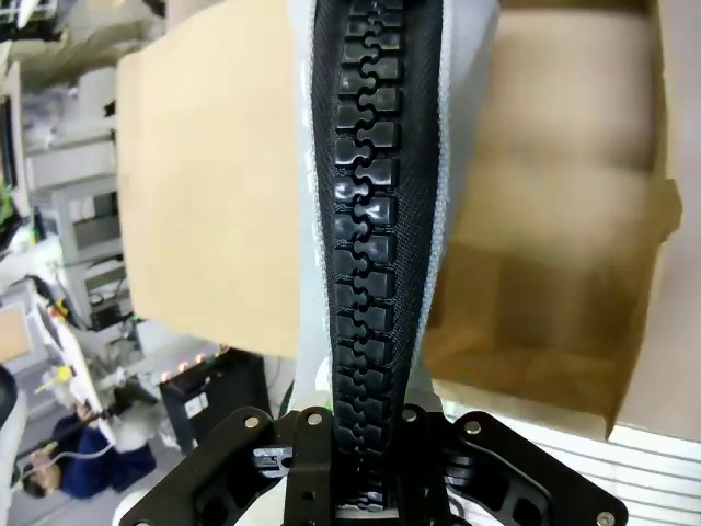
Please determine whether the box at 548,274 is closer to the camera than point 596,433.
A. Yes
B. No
B
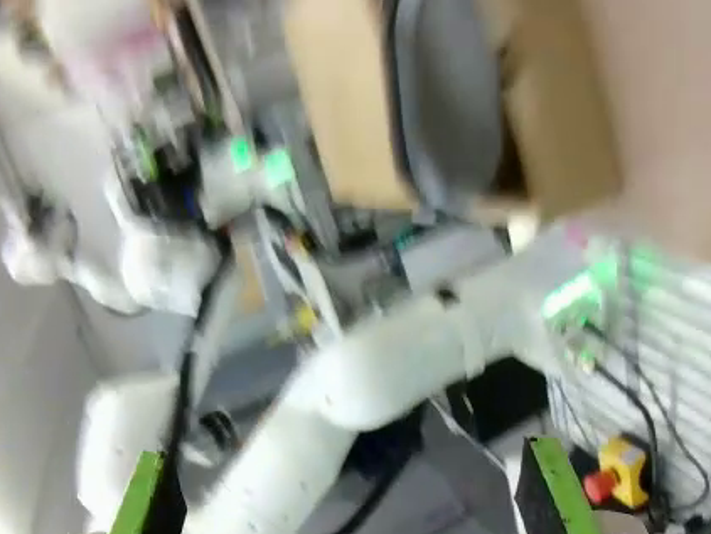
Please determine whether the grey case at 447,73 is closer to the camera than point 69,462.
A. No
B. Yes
B
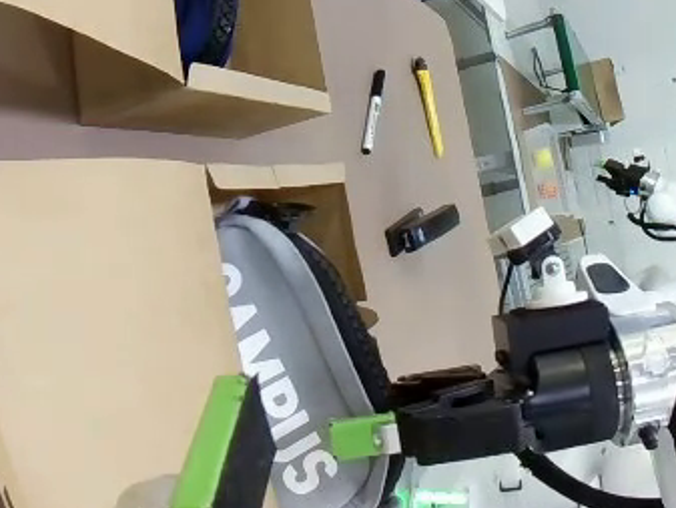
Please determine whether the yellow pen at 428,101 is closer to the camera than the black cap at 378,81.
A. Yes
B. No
B
